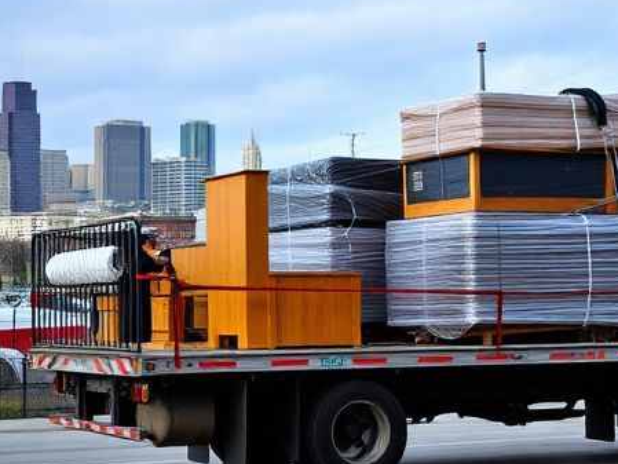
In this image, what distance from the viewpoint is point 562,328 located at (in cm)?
1405

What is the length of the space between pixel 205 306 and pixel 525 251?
10.1 ft

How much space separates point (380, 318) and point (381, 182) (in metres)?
1.42

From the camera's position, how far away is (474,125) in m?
13.6

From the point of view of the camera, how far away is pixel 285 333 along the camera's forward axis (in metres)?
12.9

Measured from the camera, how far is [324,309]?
516 inches

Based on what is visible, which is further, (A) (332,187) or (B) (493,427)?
(B) (493,427)

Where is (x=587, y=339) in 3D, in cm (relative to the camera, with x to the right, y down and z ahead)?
(279, 108, 1437)

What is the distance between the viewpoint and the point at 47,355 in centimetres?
1430

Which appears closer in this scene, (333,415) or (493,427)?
(333,415)

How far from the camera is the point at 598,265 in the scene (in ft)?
45.7

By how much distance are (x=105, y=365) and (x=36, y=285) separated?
268cm

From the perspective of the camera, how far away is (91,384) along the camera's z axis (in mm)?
13675

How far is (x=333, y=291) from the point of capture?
1315cm

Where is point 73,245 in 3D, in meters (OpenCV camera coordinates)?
(-2.36, 0.14, 14.62)

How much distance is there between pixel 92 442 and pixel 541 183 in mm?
8035

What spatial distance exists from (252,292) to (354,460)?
1795 mm

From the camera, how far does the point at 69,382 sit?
46.7 feet

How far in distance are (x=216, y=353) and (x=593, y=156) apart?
14.7ft

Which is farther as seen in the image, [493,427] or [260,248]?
[493,427]

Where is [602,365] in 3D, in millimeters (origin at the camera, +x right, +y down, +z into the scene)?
(2955, 1349, 14408)
